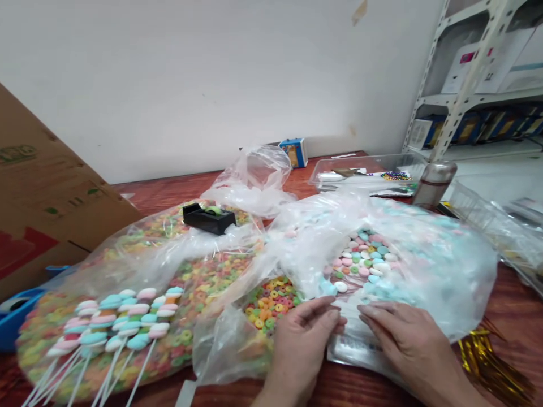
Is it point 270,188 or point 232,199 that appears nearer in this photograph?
point 232,199

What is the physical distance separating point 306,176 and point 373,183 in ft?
1.171

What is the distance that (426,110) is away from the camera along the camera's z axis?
838mm

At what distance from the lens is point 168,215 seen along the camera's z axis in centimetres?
56.5

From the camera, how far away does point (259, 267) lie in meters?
0.370

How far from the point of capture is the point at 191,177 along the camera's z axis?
1203 mm

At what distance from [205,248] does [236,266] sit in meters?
0.092

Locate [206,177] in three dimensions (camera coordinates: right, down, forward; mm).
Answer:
(-409, -217, 1161)

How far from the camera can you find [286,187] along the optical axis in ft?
2.703

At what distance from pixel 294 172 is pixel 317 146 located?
0.327 meters

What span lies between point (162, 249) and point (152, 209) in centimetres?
51.6

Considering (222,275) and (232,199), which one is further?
(232,199)

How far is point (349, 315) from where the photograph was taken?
29.6cm

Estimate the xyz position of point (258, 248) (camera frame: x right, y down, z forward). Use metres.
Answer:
(-0.032, 0.146, 0.446)

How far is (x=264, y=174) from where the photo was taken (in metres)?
0.720

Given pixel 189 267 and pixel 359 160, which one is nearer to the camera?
pixel 189 267

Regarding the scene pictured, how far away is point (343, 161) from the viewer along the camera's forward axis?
0.805 m

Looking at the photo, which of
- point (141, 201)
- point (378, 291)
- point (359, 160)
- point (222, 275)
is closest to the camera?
point (378, 291)

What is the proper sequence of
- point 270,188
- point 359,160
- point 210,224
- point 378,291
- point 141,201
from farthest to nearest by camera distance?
point 141,201
point 359,160
point 270,188
point 210,224
point 378,291

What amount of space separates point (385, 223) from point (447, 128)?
0.691m

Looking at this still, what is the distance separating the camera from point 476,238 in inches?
14.28

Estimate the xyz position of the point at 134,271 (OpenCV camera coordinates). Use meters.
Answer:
(-0.307, 0.204, 0.426)

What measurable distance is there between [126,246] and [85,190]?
291 millimetres
